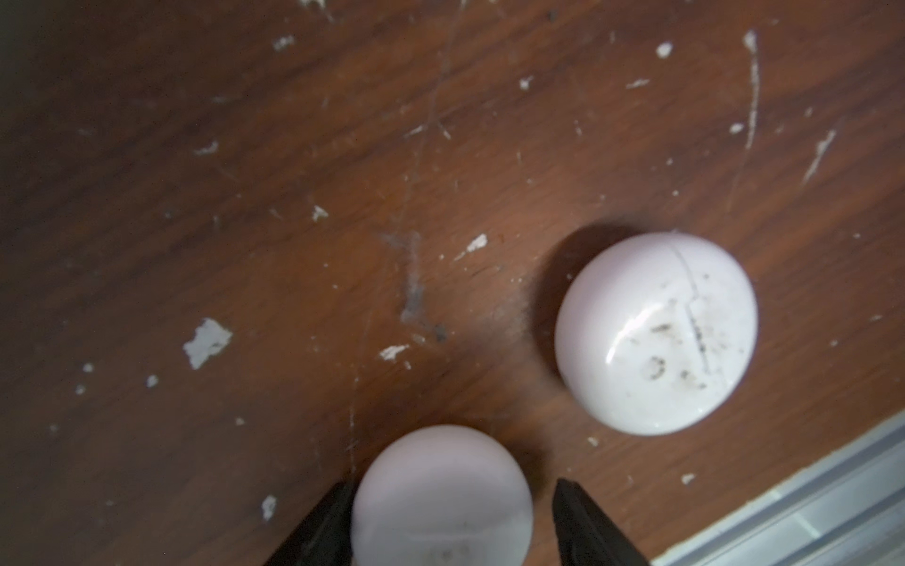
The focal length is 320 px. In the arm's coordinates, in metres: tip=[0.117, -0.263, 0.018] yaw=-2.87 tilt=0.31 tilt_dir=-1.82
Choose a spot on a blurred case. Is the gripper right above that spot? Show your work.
Blurred case: pixel (441, 495)
Where the gripper would land: (452, 483)
Offset right in the picture ≈ -0.005 m
Offset up in the picture ≈ 0.011 m (as if seen from straight overhead; perspective puts the point's pixel below the landing spot)
Picture right, in the arm's axes = (cos(yaw), sin(yaw)) = (cos(-2.87), sin(-2.87)) = (-0.963, -0.268)
Picture up, in the arm's axes = (-sin(yaw), cos(yaw)) = (0.268, -0.963)
Move = offset right * picture right + offset up * picture up = -0.005 * (-0.963, -0.268) + 0.011 * (0.268, -0.963) = (0.008, -0.009) m
Goal = tip + move = (0.117, -0.263) + (0.008, -0.009) = (0.125, -0.272) m
Length of the move = sqrt(0.008^2 + (-0.009)^2) = 0.012 m
Lined up (within 0.02 m)? 0.012 < 0.02, so yes
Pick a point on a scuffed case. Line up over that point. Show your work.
Scuffed case: pixel (655, 333)
Where the gripper would land: (452, 483)
Offset right in the picture ≈ 0.043 m
Offset up in the picture ≈ 0.048 m
Picture right, in the arm's axes = (cos(yaw), sin(yaw)) = (cos(-2.87), sin(-2.87)) = (-0.963, -0.268)
Picture up, in the arm's axes = (-sin(yaw), cos(yaw)) = (0.268, -0.963)
Move = offset right * picture right + offset up * picture up = 0.043 * (-0.963, -0.268) + 0.048 * (0.268, -0.963) = (-0.029, -0.058) m
Goal = tip + move = (0.117, -0.263) + (-0.029, -0.058) = (0.088, -0.321) m
Length of the move = sqrt((-0.029)^2 + (-0.058)^2) = 0.065 m
Lined up to begin with (within 0.02 m)? 0.065 >= 0.02, so no
